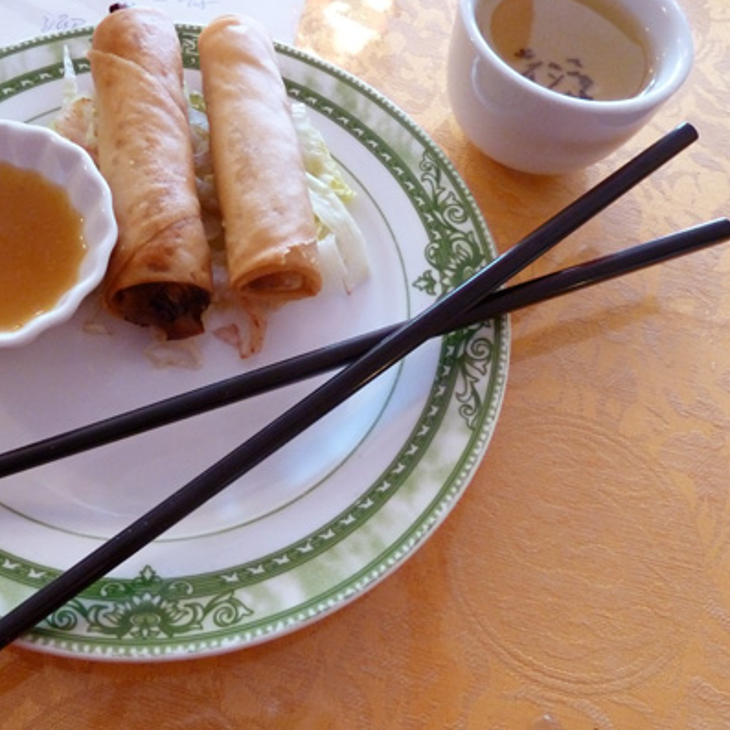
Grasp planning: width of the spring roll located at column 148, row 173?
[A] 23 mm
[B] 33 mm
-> A
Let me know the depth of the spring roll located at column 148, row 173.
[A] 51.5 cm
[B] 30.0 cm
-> B
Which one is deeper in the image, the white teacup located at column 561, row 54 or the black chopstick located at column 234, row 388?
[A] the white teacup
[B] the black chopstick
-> A
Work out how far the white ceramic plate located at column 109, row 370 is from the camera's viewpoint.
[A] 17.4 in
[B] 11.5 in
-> B
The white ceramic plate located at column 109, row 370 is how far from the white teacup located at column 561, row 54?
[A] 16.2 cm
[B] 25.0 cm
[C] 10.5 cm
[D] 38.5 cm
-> A
